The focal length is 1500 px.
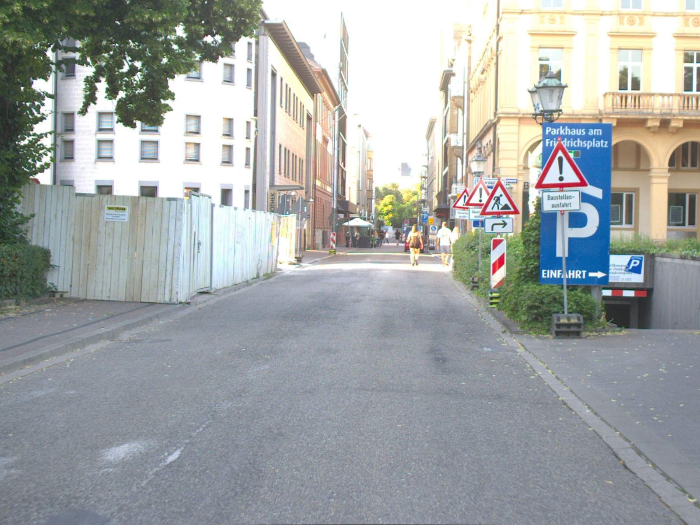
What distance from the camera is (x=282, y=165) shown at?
74.1 meters

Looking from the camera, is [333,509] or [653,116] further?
[653,116]

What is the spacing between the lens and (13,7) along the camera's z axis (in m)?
22.4

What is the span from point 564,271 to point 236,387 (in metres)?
10.1

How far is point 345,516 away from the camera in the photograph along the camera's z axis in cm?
828

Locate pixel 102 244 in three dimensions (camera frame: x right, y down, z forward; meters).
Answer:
(-4.73, -0.34, 28.66)

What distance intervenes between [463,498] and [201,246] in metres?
21.2

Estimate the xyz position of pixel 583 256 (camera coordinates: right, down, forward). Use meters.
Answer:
(3.70, -0.10, 23.70)

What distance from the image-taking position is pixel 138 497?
8724mm

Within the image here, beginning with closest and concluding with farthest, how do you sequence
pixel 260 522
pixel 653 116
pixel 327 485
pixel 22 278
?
1. pixel 260 522
2. pixel 327 485
3. pixel 22 278
4. pixel 653 116

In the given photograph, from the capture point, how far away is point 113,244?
2868cm

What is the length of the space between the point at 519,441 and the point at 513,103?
65734mm

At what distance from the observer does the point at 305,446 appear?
10.9 metres

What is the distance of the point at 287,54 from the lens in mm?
76474

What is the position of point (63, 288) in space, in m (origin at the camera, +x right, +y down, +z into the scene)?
(-5.43, 0.49, 28.45)

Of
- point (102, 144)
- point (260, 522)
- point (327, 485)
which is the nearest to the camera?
point (260, 522)

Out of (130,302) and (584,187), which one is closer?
(584,187)

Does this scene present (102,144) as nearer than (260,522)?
No

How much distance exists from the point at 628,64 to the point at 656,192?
25.2 ft

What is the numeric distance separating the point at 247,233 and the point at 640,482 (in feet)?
95.3

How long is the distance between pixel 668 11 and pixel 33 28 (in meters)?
54.9

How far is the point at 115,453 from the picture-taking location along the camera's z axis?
10.3m

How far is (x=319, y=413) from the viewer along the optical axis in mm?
12882
